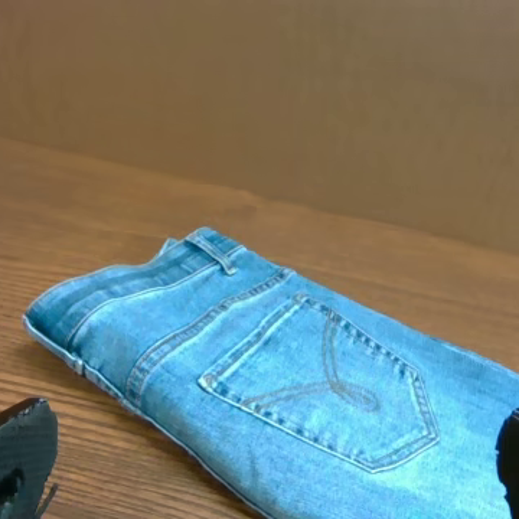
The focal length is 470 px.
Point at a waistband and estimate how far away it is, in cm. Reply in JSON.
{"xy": [69, 302], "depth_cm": 29.9}
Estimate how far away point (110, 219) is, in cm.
47.8
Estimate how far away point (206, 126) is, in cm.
57.1
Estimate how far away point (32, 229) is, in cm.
43.5
